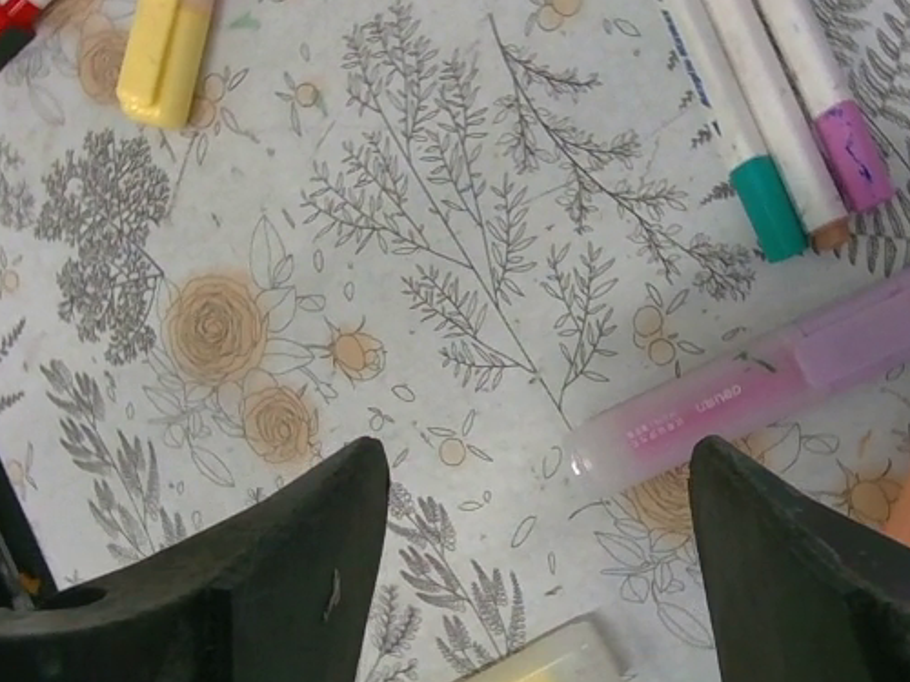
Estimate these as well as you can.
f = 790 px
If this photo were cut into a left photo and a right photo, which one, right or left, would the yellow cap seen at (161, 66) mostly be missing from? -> Right
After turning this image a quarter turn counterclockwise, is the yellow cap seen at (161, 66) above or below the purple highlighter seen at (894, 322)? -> Below
